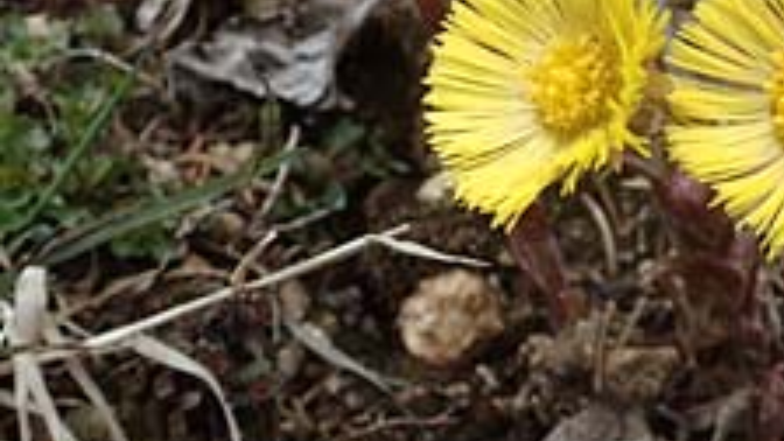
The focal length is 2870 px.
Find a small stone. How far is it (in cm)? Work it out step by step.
Pixel: (449, 316)
Edge pixels: (407, 344), (495, 288)
Apparent size = √((495 - 407)² + (344 - 288)²) = 104 px
True size ≈ 1.2 cm
Distance = focal length × true size / apparent size = 2870 × 1.2 / 104 = 33.1 cm
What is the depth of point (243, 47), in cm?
34.1
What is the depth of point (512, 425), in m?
0.317
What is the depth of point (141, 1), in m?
0.355
